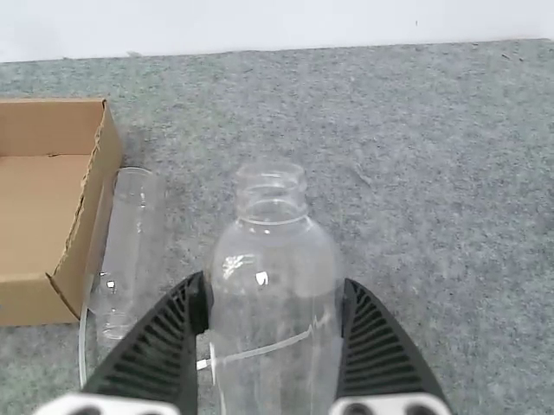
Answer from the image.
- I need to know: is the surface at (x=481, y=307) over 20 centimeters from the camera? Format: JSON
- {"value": true}
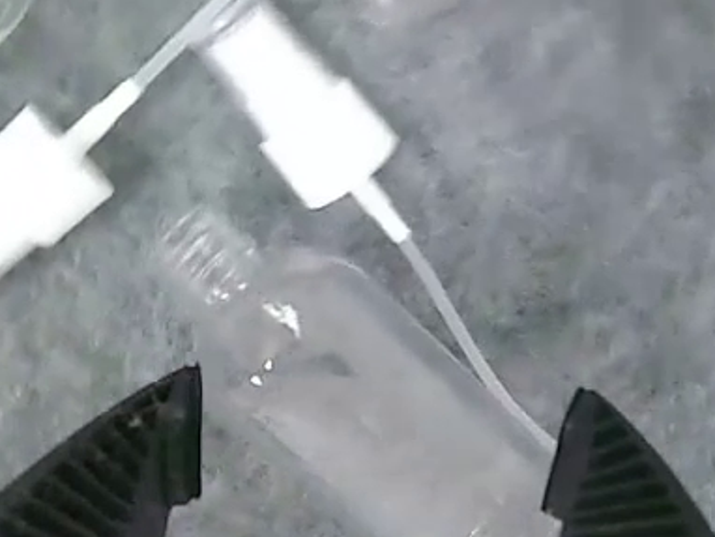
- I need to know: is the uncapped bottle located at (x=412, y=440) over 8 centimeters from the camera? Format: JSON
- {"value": true}
